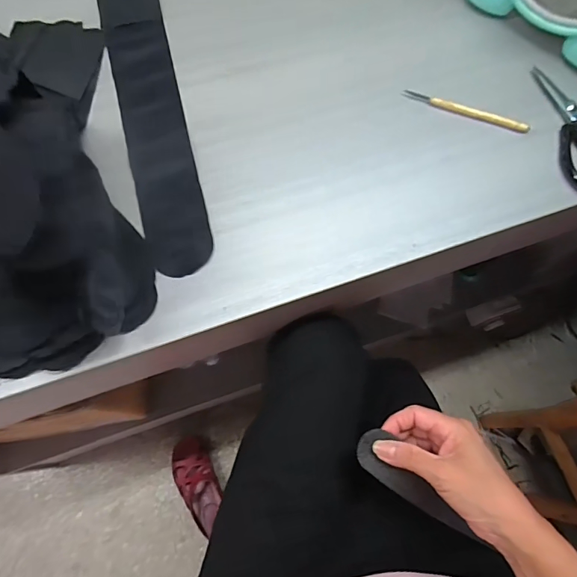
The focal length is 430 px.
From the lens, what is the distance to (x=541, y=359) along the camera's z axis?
1.153m

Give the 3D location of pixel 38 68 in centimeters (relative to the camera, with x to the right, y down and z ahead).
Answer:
(-27.8, -24.4, 48.0)

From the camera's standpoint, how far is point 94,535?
982 millimetres

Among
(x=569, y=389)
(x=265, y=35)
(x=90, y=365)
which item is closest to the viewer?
(x=90, y=365)

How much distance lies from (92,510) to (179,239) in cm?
88.0

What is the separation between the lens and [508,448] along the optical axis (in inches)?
42.67

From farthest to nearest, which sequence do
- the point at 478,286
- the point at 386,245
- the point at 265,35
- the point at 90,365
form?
the point at 478,286 → the point at 265,35 → the point at 386,245 → the point at 90,365

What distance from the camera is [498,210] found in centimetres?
45.8

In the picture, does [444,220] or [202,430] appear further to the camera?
[202,430]

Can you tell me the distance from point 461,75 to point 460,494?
448 mm

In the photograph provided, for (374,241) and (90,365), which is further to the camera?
(374,241)

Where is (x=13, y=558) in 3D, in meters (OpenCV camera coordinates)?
(-0.639, 0.627, 0.989)

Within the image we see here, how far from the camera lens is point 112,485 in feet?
3.370

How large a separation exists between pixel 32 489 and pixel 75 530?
0.481 feet

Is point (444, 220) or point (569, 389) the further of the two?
point (569, 389)

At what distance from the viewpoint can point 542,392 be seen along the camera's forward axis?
1118 mm

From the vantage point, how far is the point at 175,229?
446 mm

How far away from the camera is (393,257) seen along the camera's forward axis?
1.457 feet

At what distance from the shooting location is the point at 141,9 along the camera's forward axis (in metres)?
0.538

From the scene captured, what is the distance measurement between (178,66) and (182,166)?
0.139 meters

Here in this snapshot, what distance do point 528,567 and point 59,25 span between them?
72.4cm

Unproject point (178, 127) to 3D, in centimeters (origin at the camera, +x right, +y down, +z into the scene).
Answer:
(-12.5, -18.2, 48.8)

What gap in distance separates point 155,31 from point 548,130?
0.474 meters
